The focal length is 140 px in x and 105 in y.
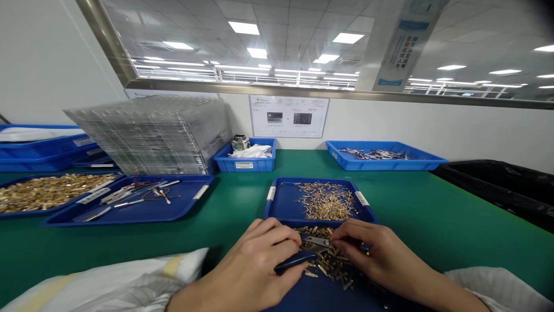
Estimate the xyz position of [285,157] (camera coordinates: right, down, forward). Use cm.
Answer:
(3.5, 0.8, 58.0)

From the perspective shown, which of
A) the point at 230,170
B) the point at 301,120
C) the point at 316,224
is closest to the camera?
the point at 316,224

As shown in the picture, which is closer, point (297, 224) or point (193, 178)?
point (297, 224)

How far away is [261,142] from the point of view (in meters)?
0.629

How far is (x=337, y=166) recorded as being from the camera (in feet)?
1.633

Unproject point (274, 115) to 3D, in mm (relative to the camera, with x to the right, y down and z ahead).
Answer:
(-9, -218, 569)

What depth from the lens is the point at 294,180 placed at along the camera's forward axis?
405 mm

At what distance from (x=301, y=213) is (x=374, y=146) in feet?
2.049

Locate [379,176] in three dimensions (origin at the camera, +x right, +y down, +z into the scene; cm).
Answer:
(33.6, 9.0, 42.2)

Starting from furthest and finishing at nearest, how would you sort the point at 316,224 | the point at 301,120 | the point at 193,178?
1. the point at 301,120
2. the point at 193,178
3. the point at 316,224

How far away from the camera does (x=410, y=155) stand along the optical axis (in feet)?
1.814

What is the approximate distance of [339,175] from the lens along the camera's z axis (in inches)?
17.25

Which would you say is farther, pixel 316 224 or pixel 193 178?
pixel 193 178

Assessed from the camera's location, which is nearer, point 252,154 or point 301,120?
point 252,154

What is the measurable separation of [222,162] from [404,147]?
2.535ft

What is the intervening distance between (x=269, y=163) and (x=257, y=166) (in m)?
0.041

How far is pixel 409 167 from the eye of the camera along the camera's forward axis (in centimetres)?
43.6

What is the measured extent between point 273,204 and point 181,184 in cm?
25.7

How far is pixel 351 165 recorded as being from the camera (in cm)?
44.6

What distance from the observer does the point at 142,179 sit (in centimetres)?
40.7

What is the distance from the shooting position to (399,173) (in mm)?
430

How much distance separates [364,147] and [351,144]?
0.076 meters

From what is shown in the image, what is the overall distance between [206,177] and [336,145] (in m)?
0.544
